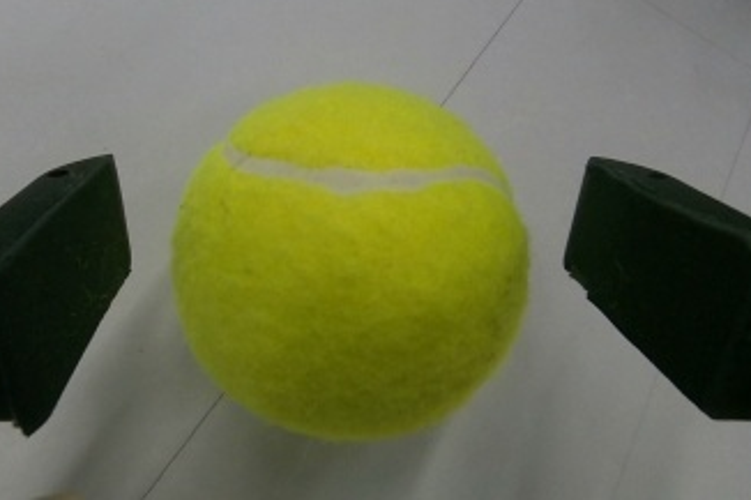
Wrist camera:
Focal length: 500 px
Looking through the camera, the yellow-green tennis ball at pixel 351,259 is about 0.07m away.
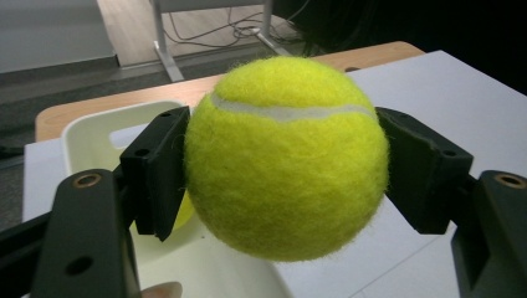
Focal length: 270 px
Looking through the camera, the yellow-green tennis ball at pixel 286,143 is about 0.06m away.
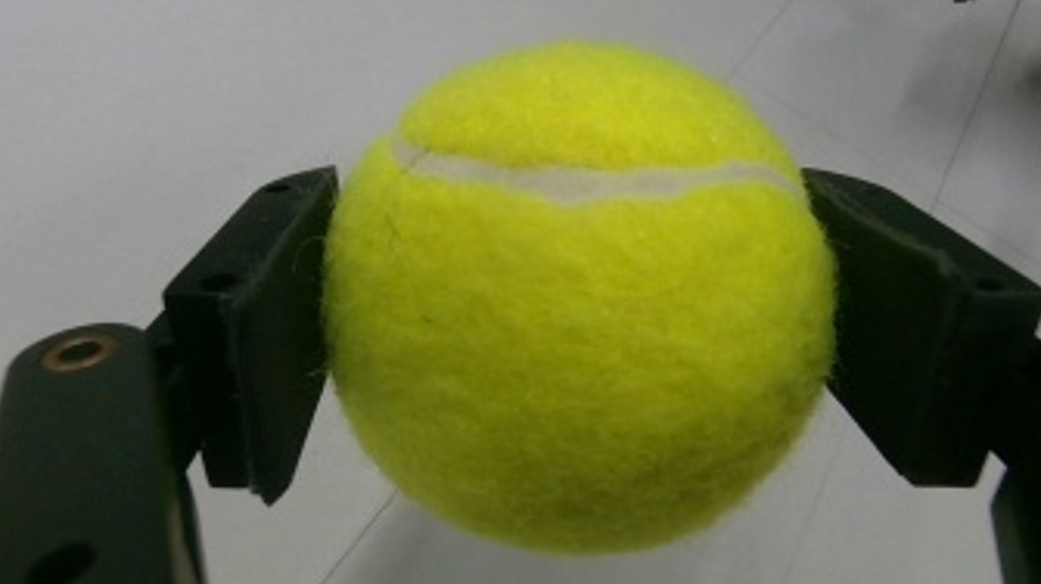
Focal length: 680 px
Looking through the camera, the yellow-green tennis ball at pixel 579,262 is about 0.06m away.
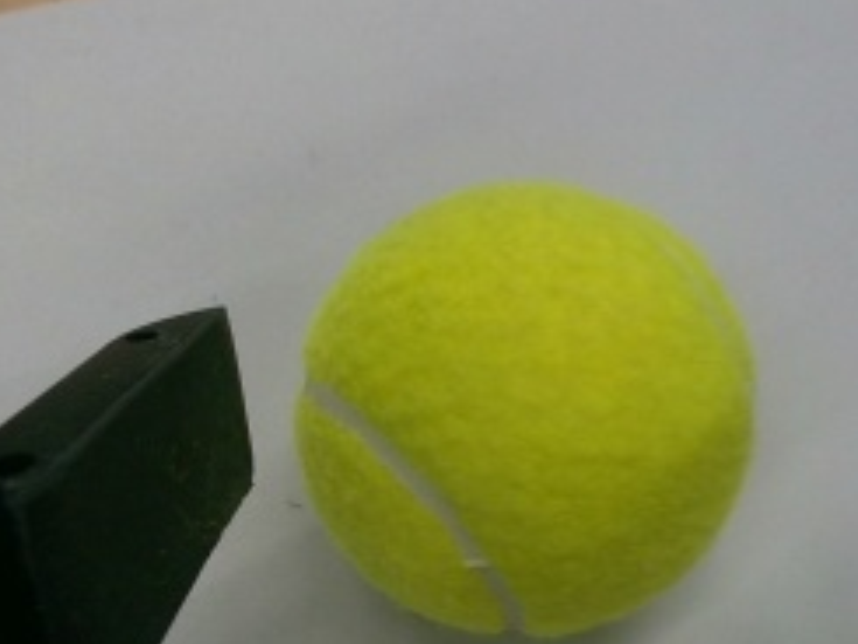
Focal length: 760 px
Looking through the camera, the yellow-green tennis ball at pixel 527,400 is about 0.08m away.
